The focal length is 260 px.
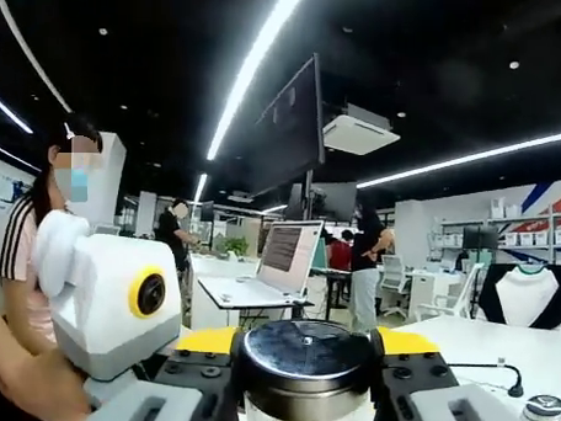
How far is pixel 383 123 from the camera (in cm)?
302.3

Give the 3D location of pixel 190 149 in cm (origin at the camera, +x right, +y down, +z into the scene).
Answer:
(-187.0, -124.0, 500.0)

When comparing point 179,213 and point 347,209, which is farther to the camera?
point 179,213

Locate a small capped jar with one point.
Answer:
(543, 411)

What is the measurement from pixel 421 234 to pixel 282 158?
5.643 metres

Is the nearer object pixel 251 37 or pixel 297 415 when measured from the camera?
pixel 297 415

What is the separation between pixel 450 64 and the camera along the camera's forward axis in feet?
6.410

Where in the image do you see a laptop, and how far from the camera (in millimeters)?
(273,264), 946 millimeters

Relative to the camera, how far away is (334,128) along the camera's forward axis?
3120 millimetres

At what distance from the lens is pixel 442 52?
1.843m

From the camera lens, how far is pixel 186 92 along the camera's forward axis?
319.5 centimetres

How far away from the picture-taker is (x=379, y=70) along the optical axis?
2.409 m

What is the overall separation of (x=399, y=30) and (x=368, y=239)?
2.008 m

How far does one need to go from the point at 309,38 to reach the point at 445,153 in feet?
10.176

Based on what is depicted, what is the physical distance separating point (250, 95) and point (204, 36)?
117.0cm

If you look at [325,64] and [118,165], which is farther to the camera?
[118,165]

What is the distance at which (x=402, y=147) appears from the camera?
392.4 cm

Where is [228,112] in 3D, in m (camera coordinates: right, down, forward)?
(-0.685, -1.242, 3.102)

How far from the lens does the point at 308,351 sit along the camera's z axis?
0.091 meters
